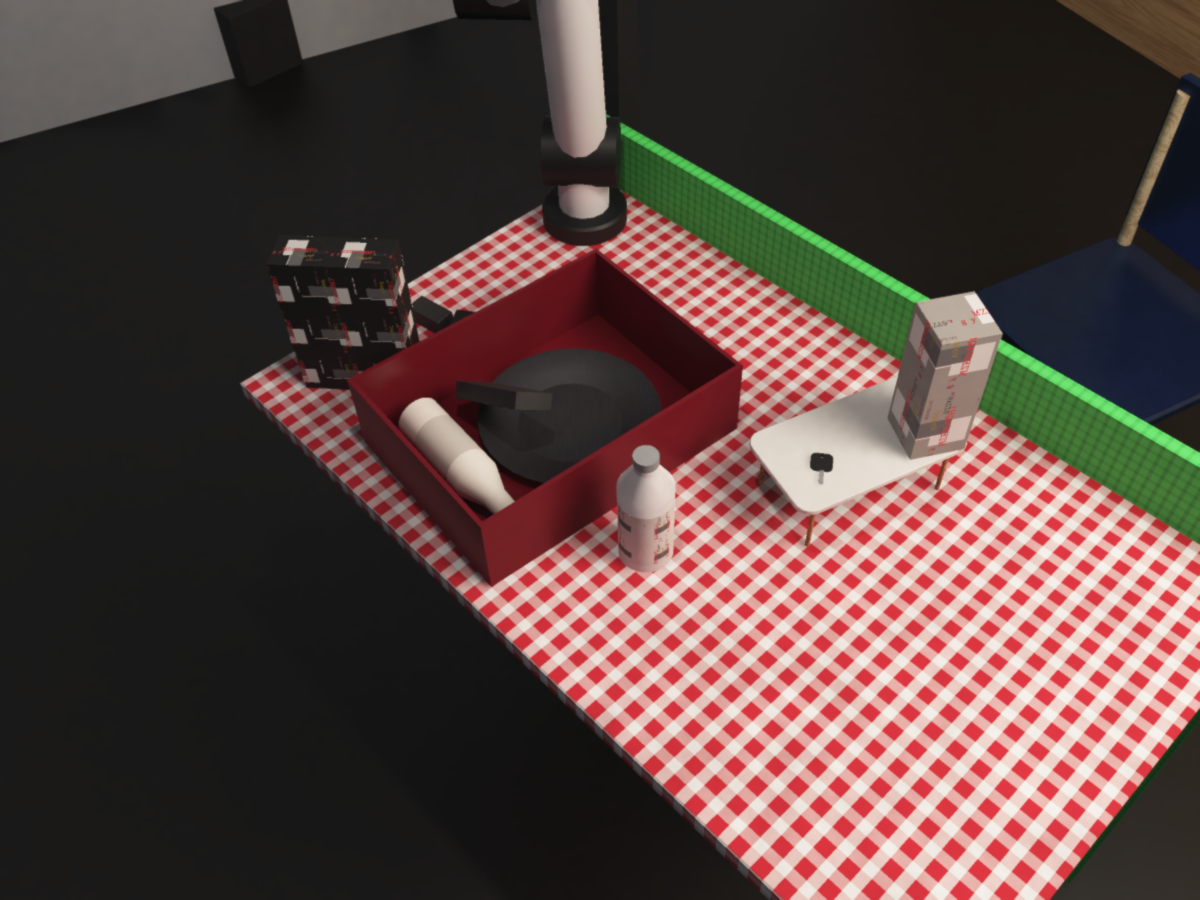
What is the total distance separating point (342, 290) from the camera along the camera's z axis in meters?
1.441

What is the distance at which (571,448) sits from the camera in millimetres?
1494

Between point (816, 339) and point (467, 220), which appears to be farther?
point (467, 220)

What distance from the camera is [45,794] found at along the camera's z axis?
7.134 ft

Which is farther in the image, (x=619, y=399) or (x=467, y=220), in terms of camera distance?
(x=467, y=220)

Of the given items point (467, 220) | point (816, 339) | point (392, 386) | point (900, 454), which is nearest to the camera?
point (900, 454)

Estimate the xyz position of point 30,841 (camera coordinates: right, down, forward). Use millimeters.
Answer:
(-1063, 731, 2115)

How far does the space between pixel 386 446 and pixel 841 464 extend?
22.28 inches

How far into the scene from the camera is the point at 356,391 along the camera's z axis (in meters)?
1.420

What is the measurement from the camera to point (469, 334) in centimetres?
151.5

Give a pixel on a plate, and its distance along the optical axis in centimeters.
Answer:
(577, 415), 153.2 centimeters

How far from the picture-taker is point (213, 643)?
2382mm

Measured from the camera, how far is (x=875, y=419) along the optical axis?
140.3cm

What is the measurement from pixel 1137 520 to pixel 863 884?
59.8 cm

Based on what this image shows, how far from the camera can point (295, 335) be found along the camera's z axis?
1512mm

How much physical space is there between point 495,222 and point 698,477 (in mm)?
1984

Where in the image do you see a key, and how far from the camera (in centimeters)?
(821, 464), 135.5 centimeters

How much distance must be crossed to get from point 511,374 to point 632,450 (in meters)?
0.268

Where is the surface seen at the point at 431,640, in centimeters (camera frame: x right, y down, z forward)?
(-35.3, 39.9, 237.2)
